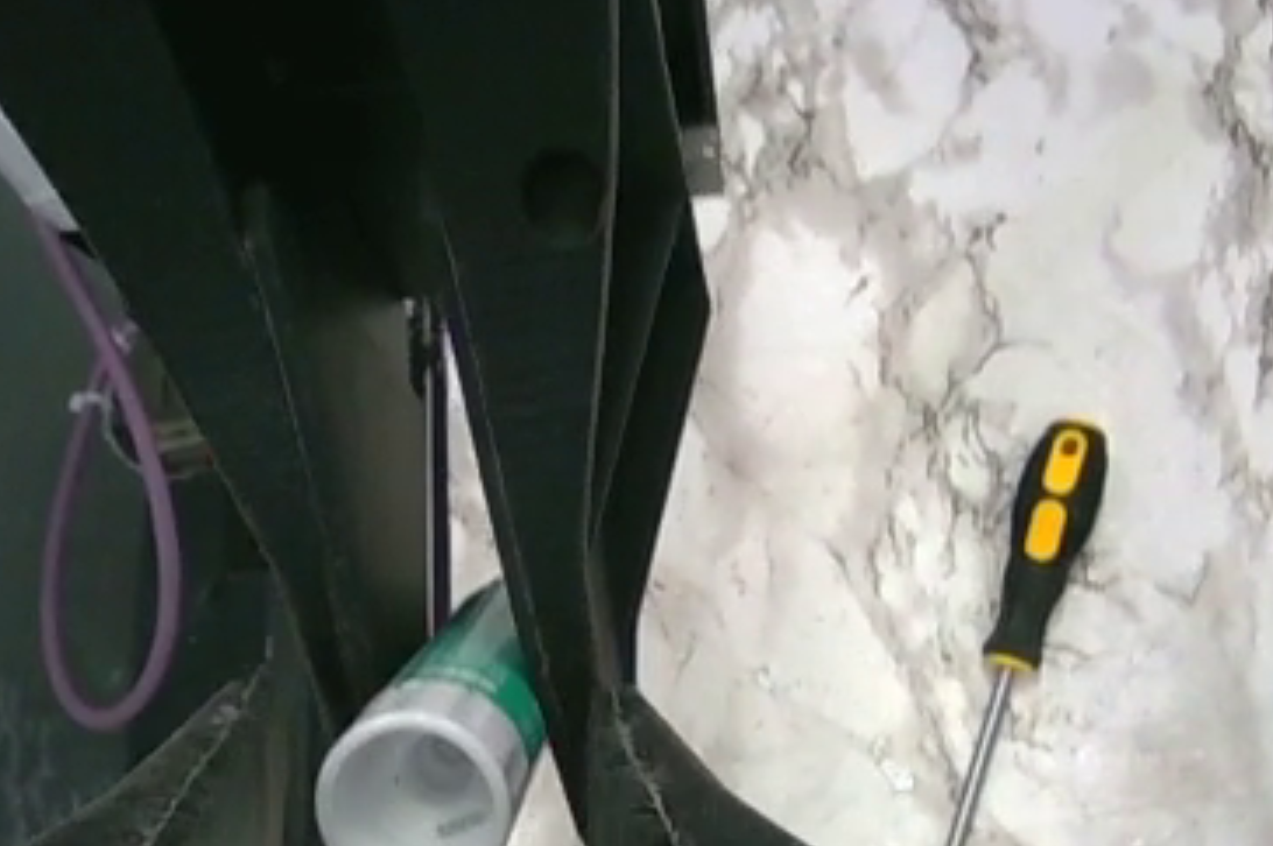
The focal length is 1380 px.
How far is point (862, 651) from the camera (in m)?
0.460
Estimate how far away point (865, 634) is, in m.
0.462
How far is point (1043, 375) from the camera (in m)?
0.474
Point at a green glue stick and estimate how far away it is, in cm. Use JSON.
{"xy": [421, 788], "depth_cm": 13.3}
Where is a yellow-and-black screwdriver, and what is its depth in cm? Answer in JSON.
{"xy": [1064, 473], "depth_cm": 43.1}
